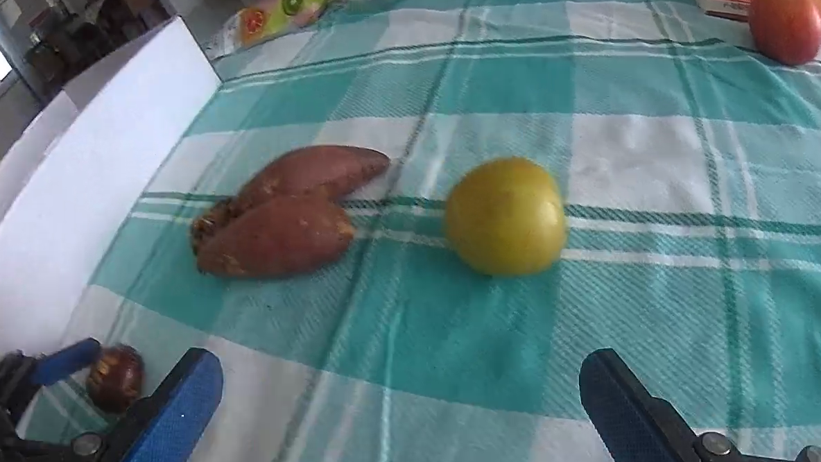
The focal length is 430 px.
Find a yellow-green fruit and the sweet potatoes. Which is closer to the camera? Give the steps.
Yellow-green fruit: pixel (505, 215), depth ≈ 15.5 cm
Sweet potatoes: pixel (282, 217), depth ≈ 19.9 cm
Comparison: 15.5 < 19.9
Closer to the camera: yellow-green fruit
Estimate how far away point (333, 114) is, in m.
0.315
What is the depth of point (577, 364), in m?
0.149
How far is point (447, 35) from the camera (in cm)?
34.1
